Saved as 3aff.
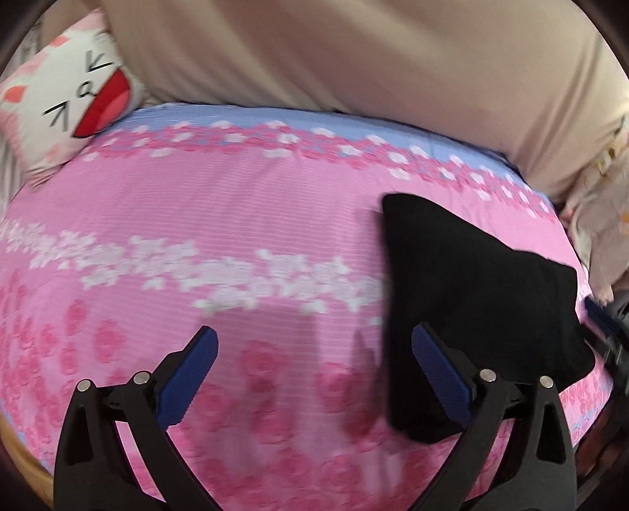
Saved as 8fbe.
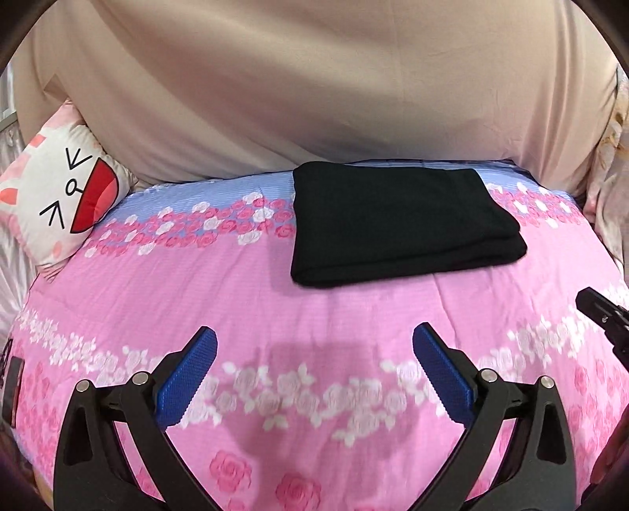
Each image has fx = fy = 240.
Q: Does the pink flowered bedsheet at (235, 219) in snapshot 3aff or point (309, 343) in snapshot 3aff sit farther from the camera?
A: The pink flowered bedsheet at (235, 219) in snapshot 3aff.
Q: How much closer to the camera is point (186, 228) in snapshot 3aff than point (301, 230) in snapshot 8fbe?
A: 4.7 cm.
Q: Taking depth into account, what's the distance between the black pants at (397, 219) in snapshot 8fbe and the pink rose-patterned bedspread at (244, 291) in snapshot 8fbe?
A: About 19.4 cm.
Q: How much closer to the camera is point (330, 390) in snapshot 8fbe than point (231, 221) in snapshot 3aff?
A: 6.0 cm.
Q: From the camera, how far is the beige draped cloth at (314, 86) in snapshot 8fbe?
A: About 28.0 cm.
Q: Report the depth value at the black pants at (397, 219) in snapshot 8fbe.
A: About 26.6 cm.
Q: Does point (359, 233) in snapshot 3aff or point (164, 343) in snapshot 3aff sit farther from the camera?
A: Point (359, 233) in snapshot 3aff.
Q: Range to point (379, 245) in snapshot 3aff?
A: About 24.8 cm.
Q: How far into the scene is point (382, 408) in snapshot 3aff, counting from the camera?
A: About 15.0 cm.
